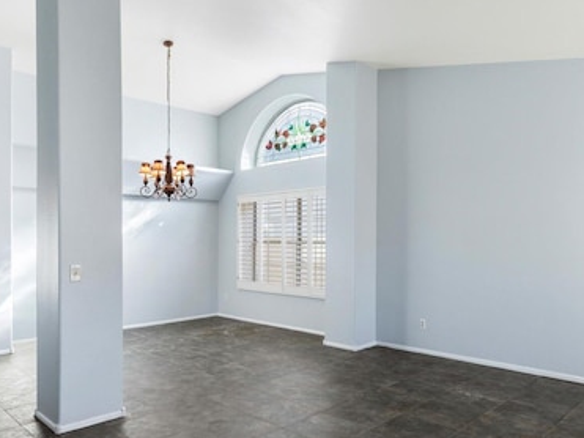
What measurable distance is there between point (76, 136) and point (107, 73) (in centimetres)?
56

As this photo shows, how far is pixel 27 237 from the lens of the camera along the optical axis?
241 inches

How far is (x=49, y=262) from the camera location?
3482mm

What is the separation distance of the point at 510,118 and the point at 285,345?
3.68 meters

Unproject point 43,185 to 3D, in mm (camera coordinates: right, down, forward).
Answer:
(-1873, -250, 3561)

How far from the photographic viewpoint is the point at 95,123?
357 cm

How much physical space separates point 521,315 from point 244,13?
4166mm

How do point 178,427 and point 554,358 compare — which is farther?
point 554,358

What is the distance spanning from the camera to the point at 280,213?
24.4ft

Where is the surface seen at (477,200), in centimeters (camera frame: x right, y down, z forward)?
(204, -19, 546)

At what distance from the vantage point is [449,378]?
477cm

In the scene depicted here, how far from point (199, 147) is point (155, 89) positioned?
1.43 metres

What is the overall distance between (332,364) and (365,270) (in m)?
1.31

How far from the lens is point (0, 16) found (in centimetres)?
479

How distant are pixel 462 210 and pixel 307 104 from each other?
10.0ft

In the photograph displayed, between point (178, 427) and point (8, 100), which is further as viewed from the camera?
point (8, 100)

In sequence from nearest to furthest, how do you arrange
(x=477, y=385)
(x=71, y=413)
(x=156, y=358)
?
(x=71, y=413) < (x=477, y=385) < (x=156, y=358)

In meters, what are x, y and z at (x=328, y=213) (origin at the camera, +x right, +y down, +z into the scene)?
(0.45, -0.06, 6.18)

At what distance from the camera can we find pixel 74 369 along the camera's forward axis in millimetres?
3364

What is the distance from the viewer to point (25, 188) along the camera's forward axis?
615 cm

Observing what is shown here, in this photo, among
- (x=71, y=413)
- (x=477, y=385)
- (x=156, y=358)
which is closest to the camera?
(x=71, y=413)

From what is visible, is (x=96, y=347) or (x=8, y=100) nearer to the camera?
(x=96, y=347)

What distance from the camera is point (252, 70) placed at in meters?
6.82
